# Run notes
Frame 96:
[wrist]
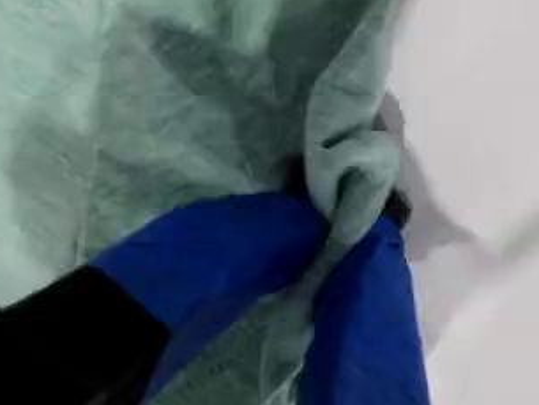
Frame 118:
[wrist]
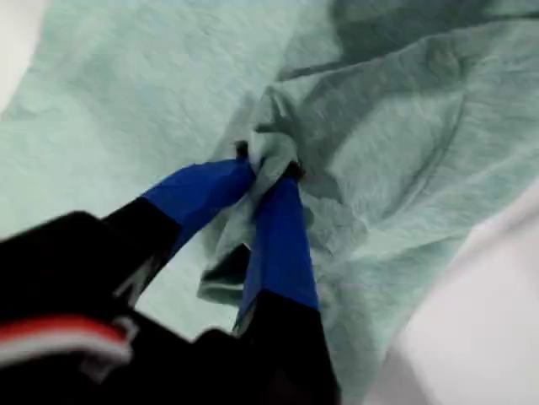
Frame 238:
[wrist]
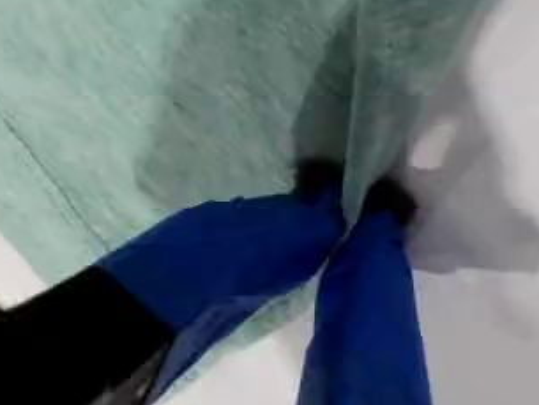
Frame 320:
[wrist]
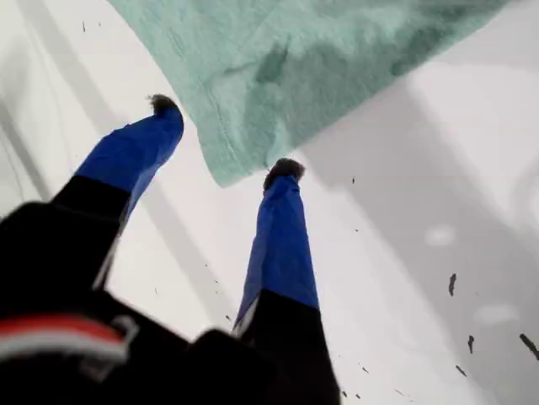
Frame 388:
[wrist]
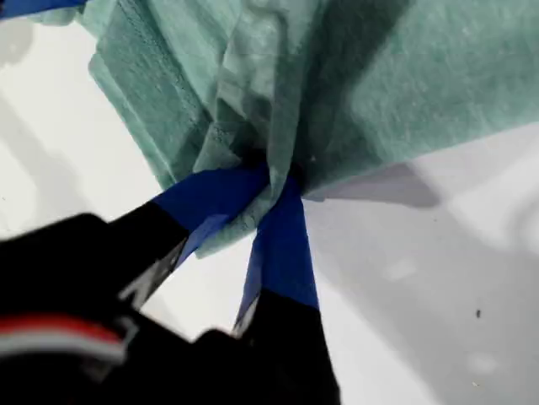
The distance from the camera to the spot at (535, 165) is 10.7 centimeters.
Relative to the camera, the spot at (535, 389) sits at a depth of 13.4 centimeters.
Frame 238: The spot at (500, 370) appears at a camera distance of 14.2 centimeters.
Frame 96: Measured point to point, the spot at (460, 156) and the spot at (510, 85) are 1.7 centimeters apart.
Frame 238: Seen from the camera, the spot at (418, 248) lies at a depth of 13.7 centimeters.
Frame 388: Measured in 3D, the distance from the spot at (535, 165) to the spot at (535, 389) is 7.7 centimeters.
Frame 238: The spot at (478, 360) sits 14.3 centimeters from the camera.
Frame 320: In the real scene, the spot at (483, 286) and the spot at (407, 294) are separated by 3.4 centimeters, point to point.
